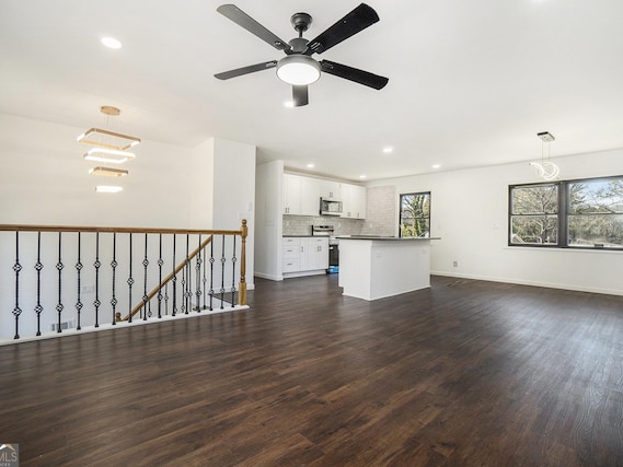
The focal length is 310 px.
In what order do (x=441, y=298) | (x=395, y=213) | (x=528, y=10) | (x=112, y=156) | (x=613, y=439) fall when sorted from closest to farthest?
(x=613, y=439) → (x=528, y=10) → (x=112, y=156) → (x=441, y=298) → (x=395, y=213)

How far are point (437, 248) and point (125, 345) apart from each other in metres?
7.38

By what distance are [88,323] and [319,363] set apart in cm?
455

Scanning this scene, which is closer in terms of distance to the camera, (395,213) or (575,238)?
(575,238)

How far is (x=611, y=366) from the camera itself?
8.93 ft

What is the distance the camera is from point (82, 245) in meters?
4.96

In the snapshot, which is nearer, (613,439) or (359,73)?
(613,439)

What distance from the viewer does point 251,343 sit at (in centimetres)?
296

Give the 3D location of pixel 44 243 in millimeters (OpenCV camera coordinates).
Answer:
(-4136, 151, 4667)

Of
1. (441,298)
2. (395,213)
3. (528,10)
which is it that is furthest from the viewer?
(395,213)

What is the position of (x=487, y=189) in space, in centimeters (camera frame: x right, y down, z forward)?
(403, -101, 735)

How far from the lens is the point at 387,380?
2346 millimetres

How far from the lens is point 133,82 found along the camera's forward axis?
3.33 meters

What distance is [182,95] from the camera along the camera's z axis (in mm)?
3655

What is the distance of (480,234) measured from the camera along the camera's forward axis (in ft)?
24.5

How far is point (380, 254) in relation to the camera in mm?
5145

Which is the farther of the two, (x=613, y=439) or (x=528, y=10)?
(x=528, y=10)

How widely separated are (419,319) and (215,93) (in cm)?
369

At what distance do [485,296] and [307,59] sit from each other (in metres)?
4.99

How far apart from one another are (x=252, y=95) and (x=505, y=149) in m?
4.82

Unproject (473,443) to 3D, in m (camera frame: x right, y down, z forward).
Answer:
(0.84, 1.10, 1.67)

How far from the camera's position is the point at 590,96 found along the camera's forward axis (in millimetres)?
3666

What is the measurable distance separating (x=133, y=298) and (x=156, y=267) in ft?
2.12
